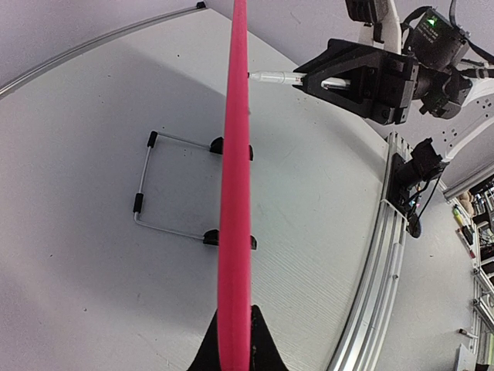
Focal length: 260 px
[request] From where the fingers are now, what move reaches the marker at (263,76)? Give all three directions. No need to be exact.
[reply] right by 2 centimeters, up by 8 centimeters, forward by 13 centimeters
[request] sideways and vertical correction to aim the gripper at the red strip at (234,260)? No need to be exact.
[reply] left by 0 centimeters, up by 5 centimeters
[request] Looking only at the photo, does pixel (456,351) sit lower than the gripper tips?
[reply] yes
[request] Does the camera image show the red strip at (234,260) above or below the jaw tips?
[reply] above
